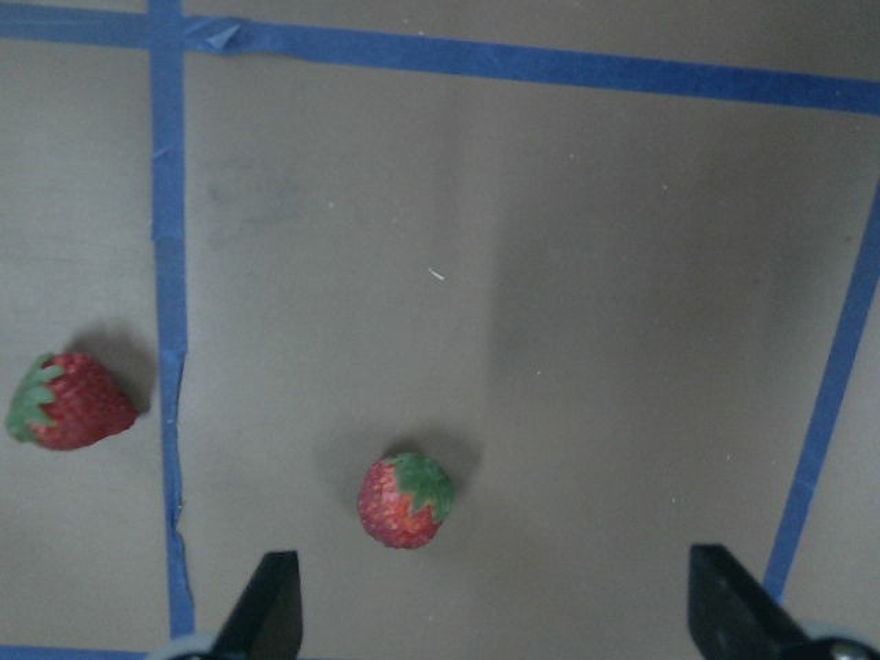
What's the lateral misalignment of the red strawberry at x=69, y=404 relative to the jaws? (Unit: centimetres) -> 12.7 centimetres left
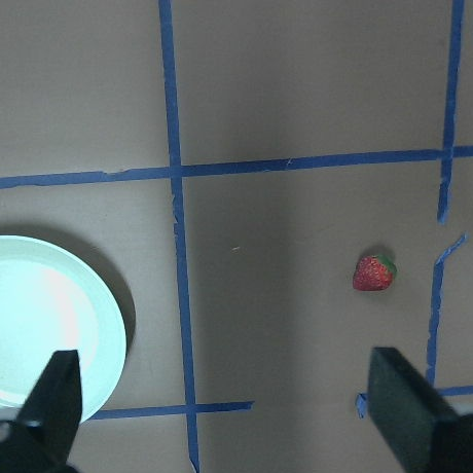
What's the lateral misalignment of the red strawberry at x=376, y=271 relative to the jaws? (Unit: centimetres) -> 14.5 centimetres right
